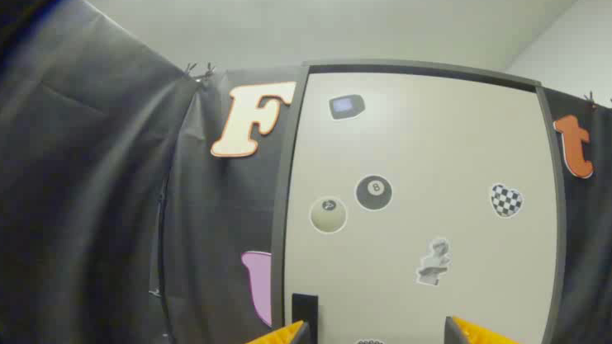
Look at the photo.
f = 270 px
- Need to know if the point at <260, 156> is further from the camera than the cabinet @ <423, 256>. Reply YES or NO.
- YES
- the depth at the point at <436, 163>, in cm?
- 28.5cm
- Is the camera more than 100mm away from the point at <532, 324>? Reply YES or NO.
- YES
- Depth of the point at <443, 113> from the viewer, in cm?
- 30.4cm
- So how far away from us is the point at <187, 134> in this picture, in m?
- 0.895m
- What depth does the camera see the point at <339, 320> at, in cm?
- 25.3cm
